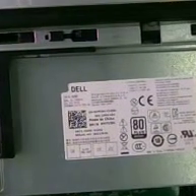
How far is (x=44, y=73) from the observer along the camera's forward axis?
0.221 m

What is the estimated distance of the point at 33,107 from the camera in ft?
0.723

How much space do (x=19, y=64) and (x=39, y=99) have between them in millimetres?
22

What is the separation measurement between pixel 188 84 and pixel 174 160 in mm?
43

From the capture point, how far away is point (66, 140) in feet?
0.737

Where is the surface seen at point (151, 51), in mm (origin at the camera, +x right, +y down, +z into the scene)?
(29, -26, 231)

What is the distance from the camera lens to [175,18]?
0.223 meters

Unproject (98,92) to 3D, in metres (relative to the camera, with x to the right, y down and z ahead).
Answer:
(0.000, -0.004, 0.227)

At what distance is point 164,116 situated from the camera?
234 mm

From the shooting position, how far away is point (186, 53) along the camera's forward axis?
235mm

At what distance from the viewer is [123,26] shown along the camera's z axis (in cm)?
21.8

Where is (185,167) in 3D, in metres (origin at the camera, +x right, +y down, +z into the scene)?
(0.048, 0.038, 0.237)

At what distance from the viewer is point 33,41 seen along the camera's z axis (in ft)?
0.690

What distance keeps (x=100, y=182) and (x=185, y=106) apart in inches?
2.50

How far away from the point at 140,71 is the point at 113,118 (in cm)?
3.0

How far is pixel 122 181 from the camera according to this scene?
0.231 meters

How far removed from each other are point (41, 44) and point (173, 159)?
0.098m

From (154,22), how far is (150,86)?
1.40 inches
